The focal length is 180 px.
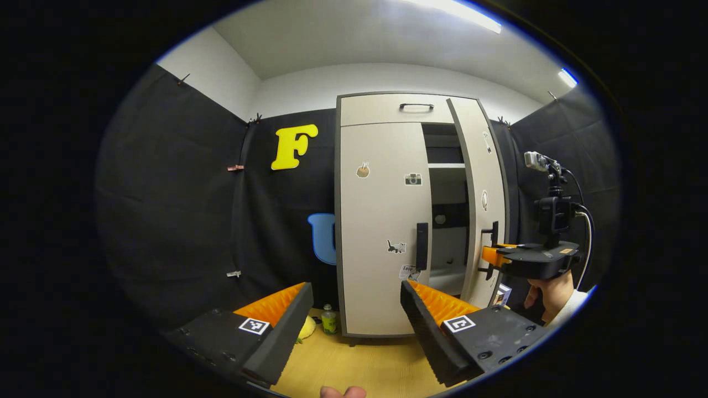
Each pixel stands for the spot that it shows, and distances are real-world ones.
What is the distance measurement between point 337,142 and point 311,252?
674 millimetres

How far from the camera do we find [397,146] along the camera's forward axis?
1.572ft

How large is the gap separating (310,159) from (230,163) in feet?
1.71

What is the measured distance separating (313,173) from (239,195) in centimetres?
49.7

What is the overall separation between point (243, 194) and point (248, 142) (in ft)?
1.35

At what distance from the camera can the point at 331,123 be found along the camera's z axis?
952 millimetres

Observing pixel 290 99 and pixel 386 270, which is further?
pixel 290 99

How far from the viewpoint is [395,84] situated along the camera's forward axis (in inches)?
41.24

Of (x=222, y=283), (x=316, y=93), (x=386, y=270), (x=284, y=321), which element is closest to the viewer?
(x=284, y=321)

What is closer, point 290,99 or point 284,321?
point 284,321

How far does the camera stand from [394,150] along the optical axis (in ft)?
1.58

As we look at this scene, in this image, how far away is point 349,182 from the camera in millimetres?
499

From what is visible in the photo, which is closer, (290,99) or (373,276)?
(373,276)

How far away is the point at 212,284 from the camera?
62.9cm

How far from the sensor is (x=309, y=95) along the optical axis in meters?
1.12

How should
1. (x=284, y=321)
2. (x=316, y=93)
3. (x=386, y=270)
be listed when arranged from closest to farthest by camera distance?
(x=284, y=321), (x=386, y=270), (x=316, y=93)

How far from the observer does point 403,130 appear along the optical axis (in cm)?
48.0

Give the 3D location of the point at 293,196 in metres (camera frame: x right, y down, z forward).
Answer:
(-0.318, -0.038, 0.944)

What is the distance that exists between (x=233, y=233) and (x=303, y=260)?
48.3 cm

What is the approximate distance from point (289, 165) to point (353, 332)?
0.98 meters

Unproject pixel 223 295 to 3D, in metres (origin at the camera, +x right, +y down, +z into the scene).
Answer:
(-0.737, 0.609, 0.681)

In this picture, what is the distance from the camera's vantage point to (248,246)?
0.94m

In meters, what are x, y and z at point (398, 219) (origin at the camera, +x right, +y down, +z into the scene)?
(0.130, 0.051, 0.468)
